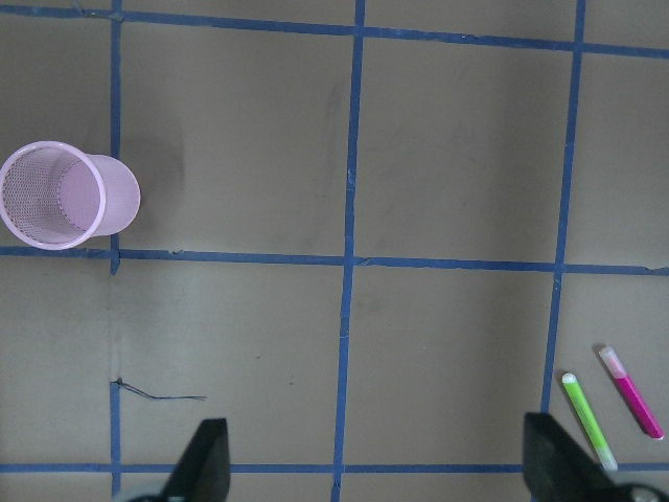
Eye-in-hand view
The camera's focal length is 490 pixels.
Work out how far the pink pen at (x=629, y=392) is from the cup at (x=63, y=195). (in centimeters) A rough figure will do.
Approximately 66 centimeters.
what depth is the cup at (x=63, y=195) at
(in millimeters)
The depth is 494 millimeters.
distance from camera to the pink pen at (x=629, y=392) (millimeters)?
560 millimeters, roughly.
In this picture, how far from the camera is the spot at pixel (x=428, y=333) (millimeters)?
545 millimeters or so.
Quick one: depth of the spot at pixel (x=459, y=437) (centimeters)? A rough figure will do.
Depth: 56 centimeters.
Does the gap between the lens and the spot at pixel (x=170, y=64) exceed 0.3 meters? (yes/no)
Yes.
